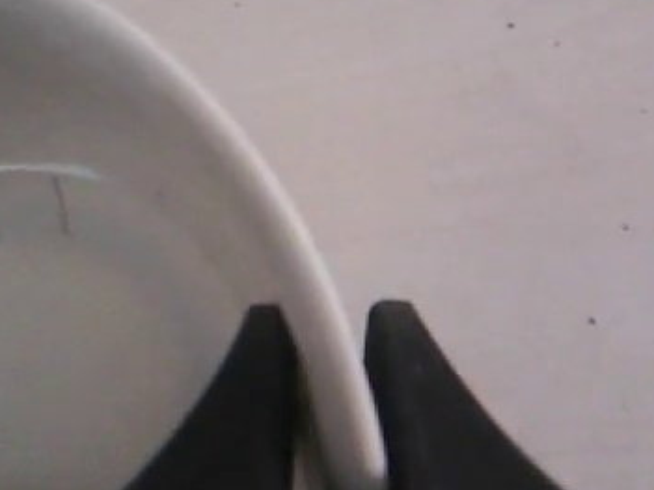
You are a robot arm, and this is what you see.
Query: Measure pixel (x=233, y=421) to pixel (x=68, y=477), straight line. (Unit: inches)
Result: 2.6
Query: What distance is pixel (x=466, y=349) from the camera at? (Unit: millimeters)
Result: 151
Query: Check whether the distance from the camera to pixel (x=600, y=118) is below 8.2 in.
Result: yes
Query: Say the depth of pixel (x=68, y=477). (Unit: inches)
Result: 5.7
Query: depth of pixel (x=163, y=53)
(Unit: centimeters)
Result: 15.7
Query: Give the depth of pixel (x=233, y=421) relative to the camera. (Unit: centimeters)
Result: 8.9
